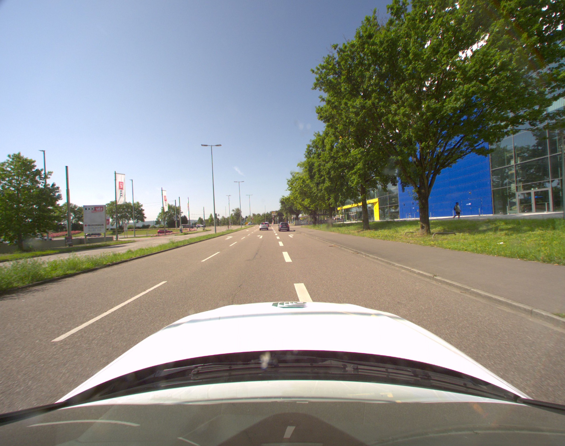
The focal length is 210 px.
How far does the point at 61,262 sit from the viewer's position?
723cm

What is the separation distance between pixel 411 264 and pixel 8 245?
4196 cm

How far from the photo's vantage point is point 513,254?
21.1 feet

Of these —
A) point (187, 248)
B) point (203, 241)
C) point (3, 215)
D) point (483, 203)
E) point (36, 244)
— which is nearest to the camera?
point (187, 248)

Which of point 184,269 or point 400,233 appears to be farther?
point 400,233

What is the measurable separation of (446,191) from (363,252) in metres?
29.5

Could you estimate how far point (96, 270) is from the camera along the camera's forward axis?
7616 millimetres

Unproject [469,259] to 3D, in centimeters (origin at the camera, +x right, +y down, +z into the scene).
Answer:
(562, 115, 651)

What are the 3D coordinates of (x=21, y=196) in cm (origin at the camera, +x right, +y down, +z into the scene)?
(-2595, -248, 2069)

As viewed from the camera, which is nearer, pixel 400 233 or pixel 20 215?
pixel 400 233

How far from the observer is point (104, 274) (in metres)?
6.92

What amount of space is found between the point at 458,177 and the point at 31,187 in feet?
164

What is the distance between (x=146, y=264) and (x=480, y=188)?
34.5 meters

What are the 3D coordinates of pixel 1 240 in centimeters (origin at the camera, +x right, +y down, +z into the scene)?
(-2855, 189, 2115)

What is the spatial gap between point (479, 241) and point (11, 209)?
3619 centimetres

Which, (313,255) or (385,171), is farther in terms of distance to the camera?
(385,171)

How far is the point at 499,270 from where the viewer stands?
5.24 m

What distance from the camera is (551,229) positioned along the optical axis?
894cm

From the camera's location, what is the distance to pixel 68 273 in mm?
6781

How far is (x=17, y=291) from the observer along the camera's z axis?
17.1ft

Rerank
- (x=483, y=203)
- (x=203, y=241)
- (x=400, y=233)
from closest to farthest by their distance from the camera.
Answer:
(x=400, y=233), (x=203, y=241), (x=483, y=203)

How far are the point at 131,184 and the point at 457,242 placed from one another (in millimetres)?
60463

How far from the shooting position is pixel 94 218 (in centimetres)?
3199
